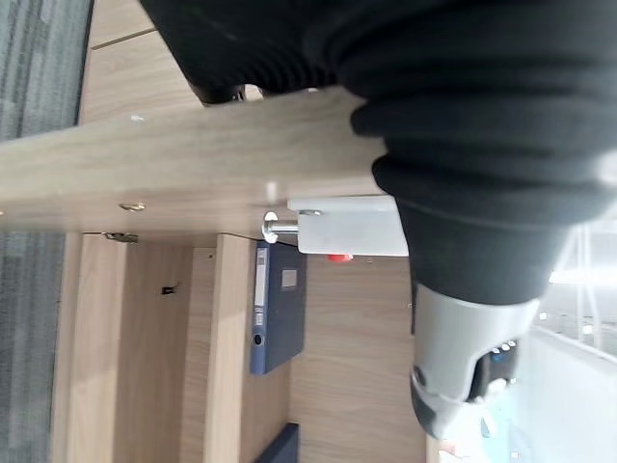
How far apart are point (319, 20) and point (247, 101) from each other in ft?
0.176

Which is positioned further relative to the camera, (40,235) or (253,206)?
(40,235)

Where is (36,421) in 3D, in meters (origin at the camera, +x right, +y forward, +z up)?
(-0.622, 0.671, -0.384)

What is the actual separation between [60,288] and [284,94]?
0.867 meters

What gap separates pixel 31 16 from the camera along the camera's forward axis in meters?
0.645

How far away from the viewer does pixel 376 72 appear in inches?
2.52

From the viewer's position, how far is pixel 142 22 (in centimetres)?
68.6

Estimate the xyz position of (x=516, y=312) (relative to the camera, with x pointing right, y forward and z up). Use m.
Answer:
(0.050, 0.077, -0.016)

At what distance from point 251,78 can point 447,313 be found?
0.297ft

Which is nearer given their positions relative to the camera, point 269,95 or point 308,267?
point 269,95

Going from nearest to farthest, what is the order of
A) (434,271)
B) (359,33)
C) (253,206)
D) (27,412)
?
(359,33)
(434,271)
(253,206)
(27,412)

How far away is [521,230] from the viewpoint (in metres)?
0.064

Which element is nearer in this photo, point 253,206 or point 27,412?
point 253,206

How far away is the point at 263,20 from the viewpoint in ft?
0.224

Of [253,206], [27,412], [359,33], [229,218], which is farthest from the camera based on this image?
[27,412]

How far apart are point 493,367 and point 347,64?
3.40 inches

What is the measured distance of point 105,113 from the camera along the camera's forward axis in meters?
0.704

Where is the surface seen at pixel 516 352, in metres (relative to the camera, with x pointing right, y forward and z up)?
(0.055, 0.084, -0.029)

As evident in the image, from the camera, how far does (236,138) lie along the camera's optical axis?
11.4 centimetres

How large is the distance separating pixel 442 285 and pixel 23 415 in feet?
3.091

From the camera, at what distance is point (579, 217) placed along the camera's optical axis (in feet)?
0.200

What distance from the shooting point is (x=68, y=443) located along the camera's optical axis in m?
0.672

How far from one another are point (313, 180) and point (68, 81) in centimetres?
93.2
